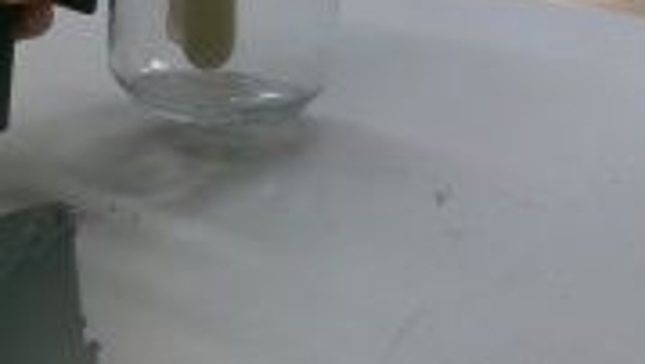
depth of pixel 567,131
About 12.2 in

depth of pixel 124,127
About 13.5 in

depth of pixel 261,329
About 8.7 in

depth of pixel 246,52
About 11.2 in

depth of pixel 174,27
About 11.0 in

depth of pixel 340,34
About 16.8 in

